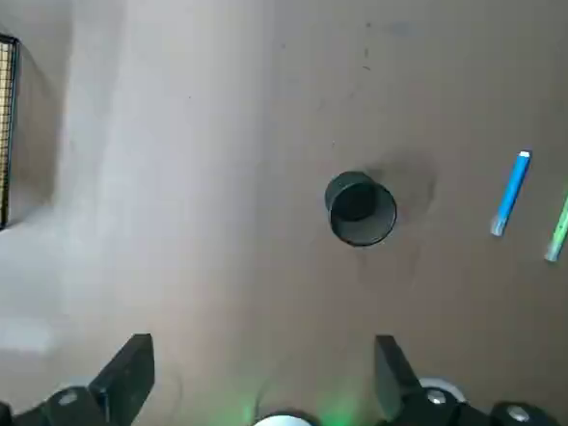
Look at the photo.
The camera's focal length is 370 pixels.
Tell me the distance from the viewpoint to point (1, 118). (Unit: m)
0.554m
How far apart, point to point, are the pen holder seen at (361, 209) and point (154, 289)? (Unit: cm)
36.9cm
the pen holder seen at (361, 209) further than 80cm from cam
No
